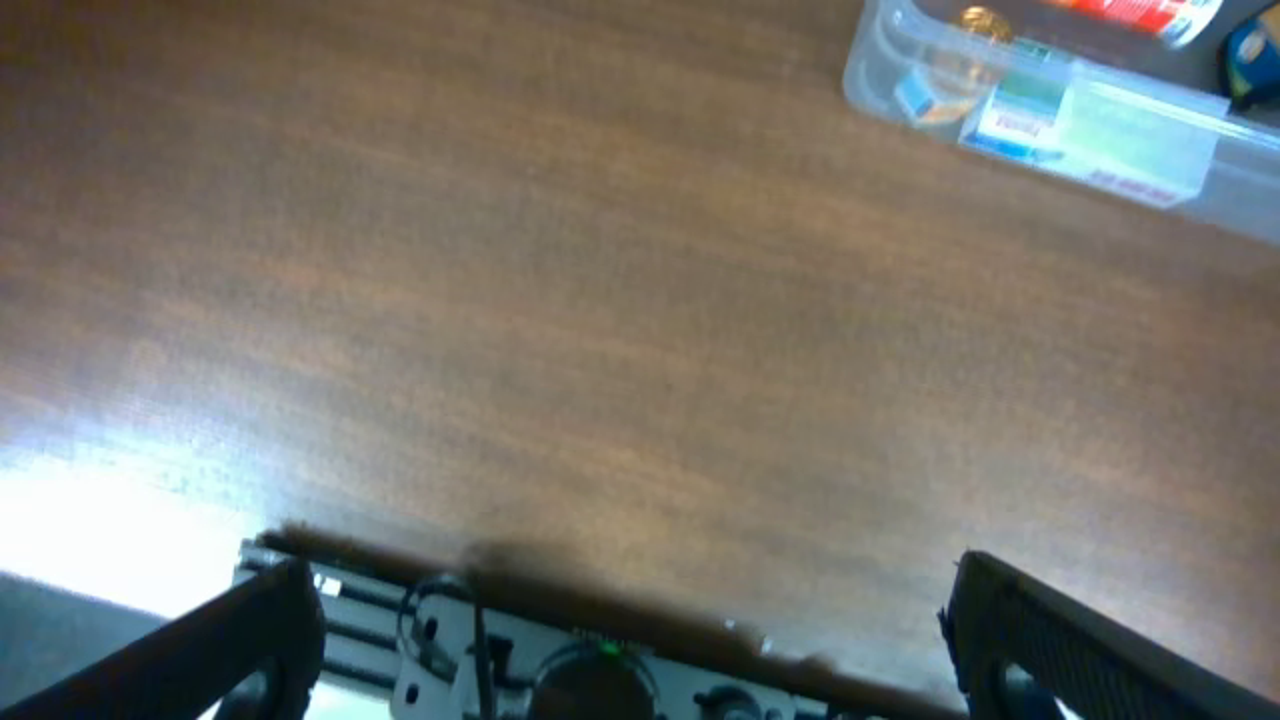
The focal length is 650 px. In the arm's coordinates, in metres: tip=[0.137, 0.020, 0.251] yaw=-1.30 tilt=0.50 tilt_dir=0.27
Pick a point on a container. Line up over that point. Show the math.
Container: pixel (1153, 143)
Spot straight below the gripper: (639, 443)
Offset right in the picture ≈ 0.234 m
Offset up in the picture ≈ 0.147 m
Picture right, in the arm's axes = (cos(yaw), sin(yaw)) = (cos(-1.30), sin(-1.30)) = (0.267, -0.964)
Picture up, in the arm's axes = (-sin(yaw), cos(yaw)) = (0.964, 0.267)
Move = offset right × picture right + offset up × picture up = 0.234 × (0.267, -0.964) + 0.147 × (0.964, 0.267) = (0.204, -0.186) m
Goal = tip + move = (0.137, 0.020) + (0.204, -0.186) = (0.341, -0.166) m
Length of the move = √(0.204² + (-0.186)²) = 0.276 m
Lined up before moving (within 0.02 m)? 0.276 ≥ 0.02, so no
